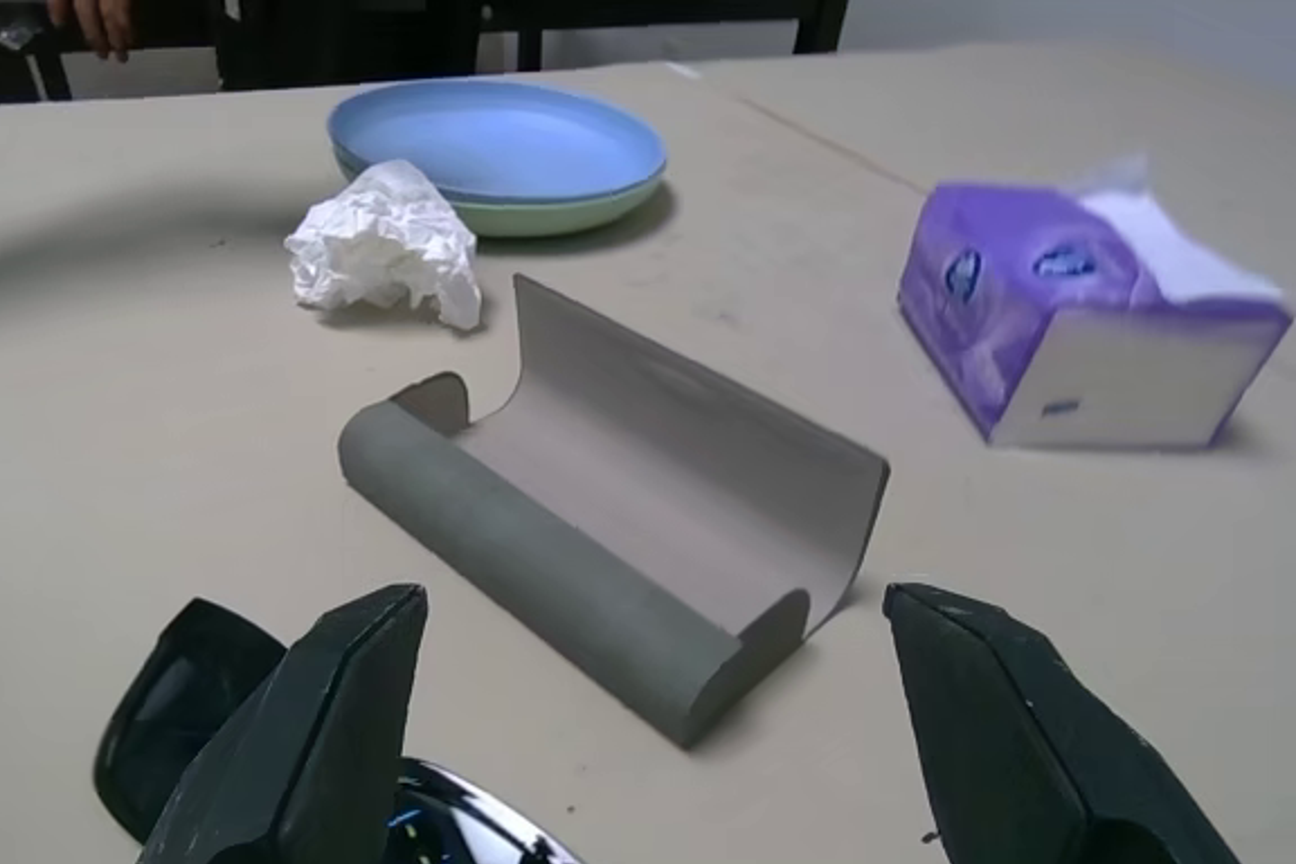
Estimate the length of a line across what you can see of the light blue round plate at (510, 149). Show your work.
Real span ≈ 18.8 cm
Edge pixels: (333, 112), (658, 181)
Apparent span = √((658 - 333)² + (181 - 112)²) = 332 px
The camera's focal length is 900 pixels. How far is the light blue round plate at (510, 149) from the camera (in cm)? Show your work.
Depth = focal length × real span / apparent span = 900 × 18.8 / 332 = 51.0 cm
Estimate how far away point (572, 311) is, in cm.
30.9
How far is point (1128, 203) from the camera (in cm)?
37.7
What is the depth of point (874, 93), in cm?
75.1
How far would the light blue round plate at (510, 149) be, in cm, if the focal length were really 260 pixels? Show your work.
Depth = focal length × real span / apparent span = 260 × 18.8 / 332 = 14.7 cm
